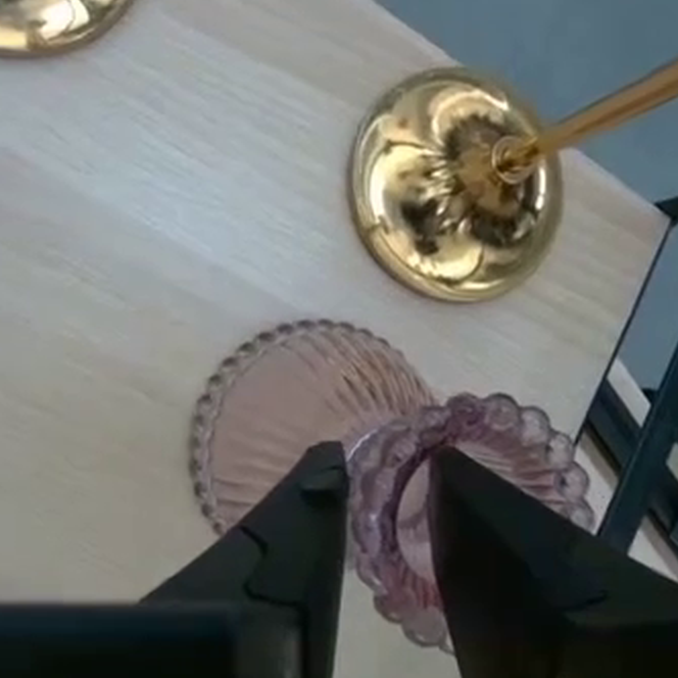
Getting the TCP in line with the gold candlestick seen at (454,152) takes 2.4 centimetres to the right and 4.4 centimetres up.
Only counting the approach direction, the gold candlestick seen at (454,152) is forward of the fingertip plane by 9.2 centimetres.
